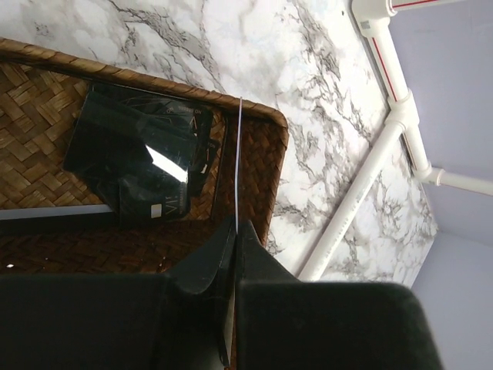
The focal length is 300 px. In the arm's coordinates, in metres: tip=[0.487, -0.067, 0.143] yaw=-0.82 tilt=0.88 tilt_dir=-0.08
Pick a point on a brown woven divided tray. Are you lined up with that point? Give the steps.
Brown woven divided tray: at (43, 81)
Spot straight below the gripper: (143, 180)
Offset right in the picture ≈ -0.049 m
Offset up in the picture ≈ 0.070 m
Picture right, in the arm's axes = (cos(yaw), sin(yaw)) = (cos(-0.82), sin(-0.82)) = (0.682, -0.731)
Picture up, in the arm's axes = (-sin(yaw), cos(yaw)) = (0.731, 0.682)
Move = offset right × picture right + offset up × picture up = -0.049 × (0.682, -0.731) + 0.070 × (0.731, 0.682) = (0.018, 0.084) m
Goal = tip + move = (0.487, -0.067) + (0.018, 0.084) = (0.505, 0.017) m
Length of the move = √(0.018² + 0.084²) = 0.086 m
Lined up (within 0.02 m)? 0.086 ≥ 0.02, so no
